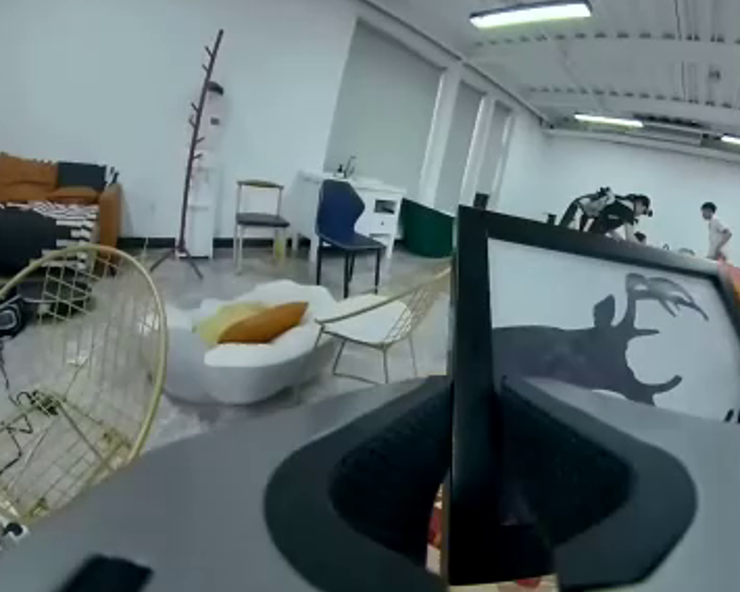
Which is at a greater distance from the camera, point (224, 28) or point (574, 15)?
Point (224, 28).
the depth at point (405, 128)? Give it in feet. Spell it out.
Twelve feet.
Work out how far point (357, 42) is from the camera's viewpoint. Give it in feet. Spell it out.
Nine feet.
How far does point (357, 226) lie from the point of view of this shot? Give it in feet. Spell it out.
Eleven feet.
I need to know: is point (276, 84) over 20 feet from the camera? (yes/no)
No.
